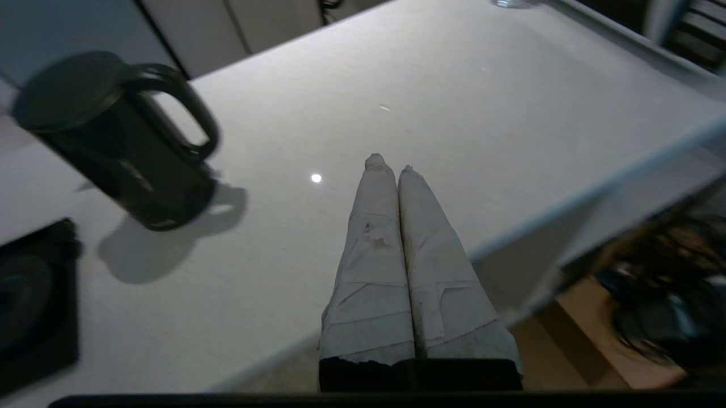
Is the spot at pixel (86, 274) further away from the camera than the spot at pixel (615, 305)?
No
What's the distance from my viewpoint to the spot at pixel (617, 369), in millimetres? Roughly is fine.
994 millimeters
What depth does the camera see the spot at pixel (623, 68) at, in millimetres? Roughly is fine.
597 millimeters
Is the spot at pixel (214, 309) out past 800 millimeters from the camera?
No
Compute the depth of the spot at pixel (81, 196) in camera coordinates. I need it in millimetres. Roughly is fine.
575 millimeters
